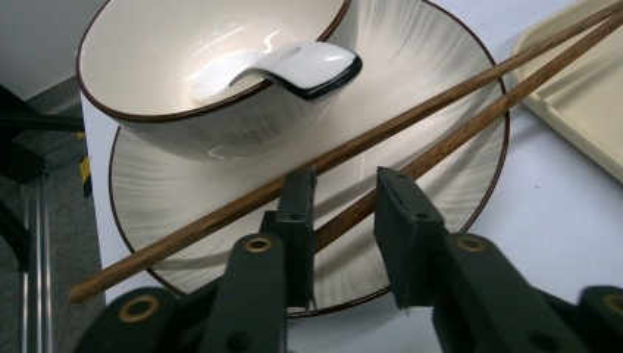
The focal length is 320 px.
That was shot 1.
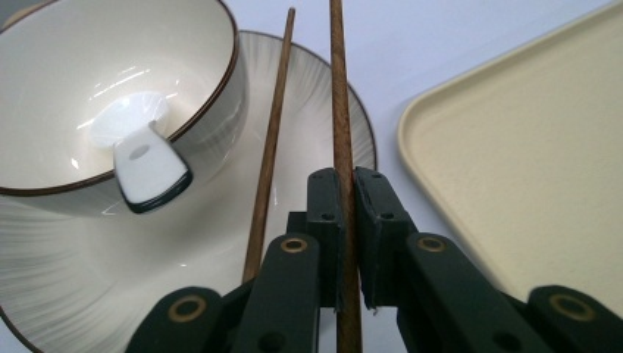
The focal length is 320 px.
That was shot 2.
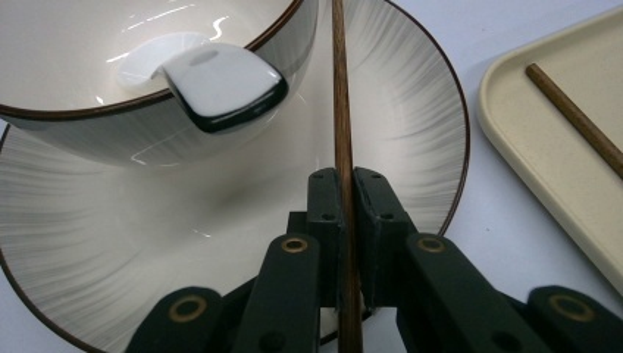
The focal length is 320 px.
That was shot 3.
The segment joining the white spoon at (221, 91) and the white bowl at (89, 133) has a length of five centimetres.
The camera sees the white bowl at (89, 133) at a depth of eight centimetres.
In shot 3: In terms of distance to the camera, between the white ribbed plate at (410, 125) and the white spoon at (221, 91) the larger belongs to the white ribbed plate.
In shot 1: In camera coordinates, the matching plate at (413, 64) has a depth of seventeen centimetres.
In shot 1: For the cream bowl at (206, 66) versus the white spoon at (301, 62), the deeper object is the cream bowl.
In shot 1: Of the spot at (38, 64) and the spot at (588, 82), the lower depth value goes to the spot at (588, 82).
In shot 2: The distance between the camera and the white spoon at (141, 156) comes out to nine centimetres.
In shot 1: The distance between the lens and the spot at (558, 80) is sixteen centimetres.
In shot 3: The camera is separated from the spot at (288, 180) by fourteen centimetres.
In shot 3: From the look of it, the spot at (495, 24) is eighteen centimetres from the camera.
